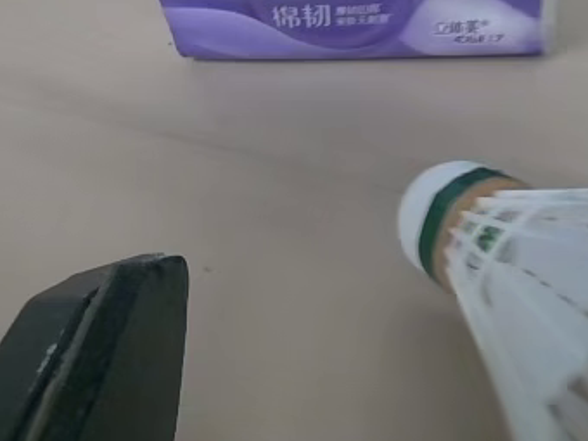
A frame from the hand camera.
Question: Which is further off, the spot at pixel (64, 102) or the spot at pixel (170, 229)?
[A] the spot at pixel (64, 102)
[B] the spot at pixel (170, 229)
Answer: [A] the spot at pixel (64, 102)

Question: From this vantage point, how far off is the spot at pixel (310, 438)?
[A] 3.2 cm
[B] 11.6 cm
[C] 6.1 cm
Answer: [B] 11.6 cm

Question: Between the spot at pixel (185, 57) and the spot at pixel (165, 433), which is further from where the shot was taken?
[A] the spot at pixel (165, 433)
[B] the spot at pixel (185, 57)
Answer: [B] the spot at pixel (185, 57)

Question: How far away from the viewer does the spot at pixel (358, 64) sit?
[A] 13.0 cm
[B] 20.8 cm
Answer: [B] 20.8 cm

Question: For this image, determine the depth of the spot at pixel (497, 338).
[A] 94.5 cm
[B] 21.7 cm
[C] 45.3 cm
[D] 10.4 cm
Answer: [D] 10.4 cm

